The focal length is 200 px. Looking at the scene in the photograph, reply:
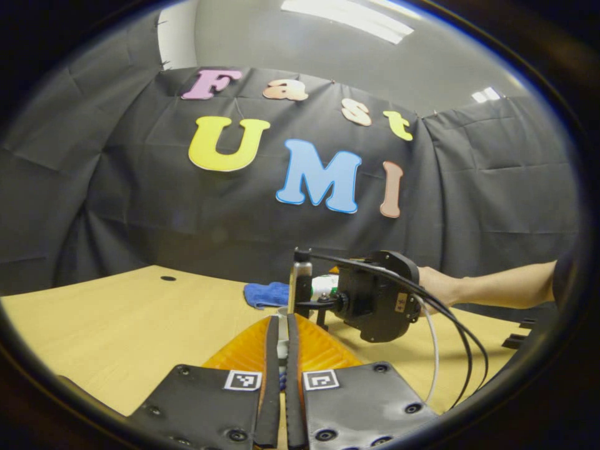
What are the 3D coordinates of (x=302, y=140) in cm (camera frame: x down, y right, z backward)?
(-45.3, 1.7, -88.7)

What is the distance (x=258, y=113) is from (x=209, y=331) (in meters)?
1.033

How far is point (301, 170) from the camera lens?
2.865 feet

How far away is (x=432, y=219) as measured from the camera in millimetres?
970

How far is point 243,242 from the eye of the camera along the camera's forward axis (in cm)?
81.4

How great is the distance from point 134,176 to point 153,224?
11.47 inches

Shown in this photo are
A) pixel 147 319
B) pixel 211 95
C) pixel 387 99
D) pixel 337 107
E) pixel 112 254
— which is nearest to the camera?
pixel 147 319

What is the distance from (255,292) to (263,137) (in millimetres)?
750

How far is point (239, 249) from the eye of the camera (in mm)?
810

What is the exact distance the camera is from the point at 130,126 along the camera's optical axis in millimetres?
647

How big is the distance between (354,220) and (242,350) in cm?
89.1

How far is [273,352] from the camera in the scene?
0.084 meters

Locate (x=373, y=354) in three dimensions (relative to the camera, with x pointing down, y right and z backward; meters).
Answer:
(0.304, 0.162, -0.317)

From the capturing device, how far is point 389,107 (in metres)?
1.081

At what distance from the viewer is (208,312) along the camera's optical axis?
0.438 metres

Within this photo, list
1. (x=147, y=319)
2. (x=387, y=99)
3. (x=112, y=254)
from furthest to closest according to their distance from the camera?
(x=387, y=99)
(x=112, y=254)
(x=147, y=319)

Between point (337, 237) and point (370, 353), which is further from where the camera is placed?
point (337, 237)

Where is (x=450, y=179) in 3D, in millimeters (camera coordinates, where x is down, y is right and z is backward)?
(-315, 912, -926)

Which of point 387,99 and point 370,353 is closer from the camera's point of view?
point 370,353

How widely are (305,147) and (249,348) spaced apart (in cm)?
93.6

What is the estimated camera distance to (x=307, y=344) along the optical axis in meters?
0.095

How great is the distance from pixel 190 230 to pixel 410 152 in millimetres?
1325
